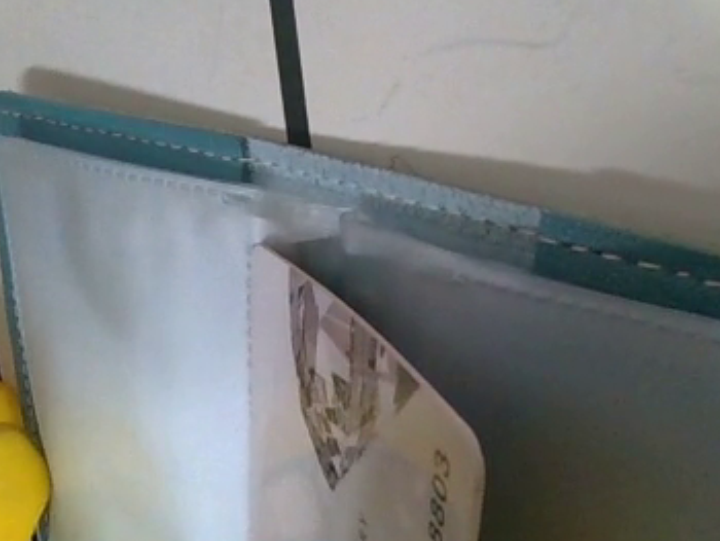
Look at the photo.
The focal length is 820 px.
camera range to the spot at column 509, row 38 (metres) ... 0.080
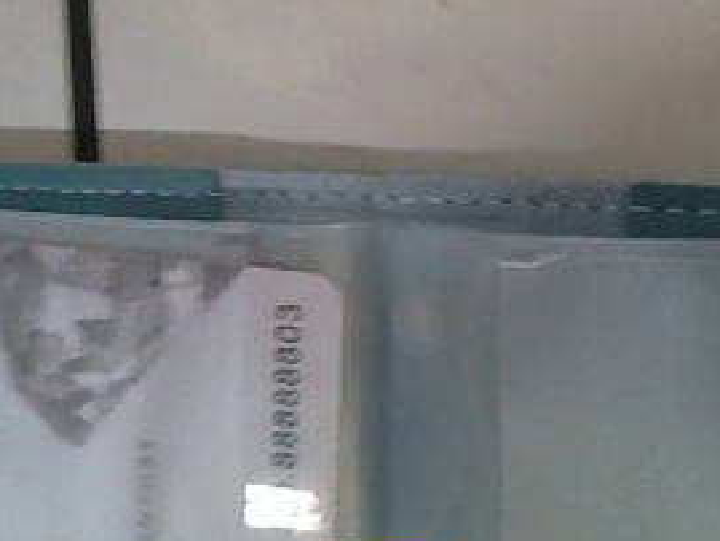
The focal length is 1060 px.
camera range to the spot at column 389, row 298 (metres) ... 0.112
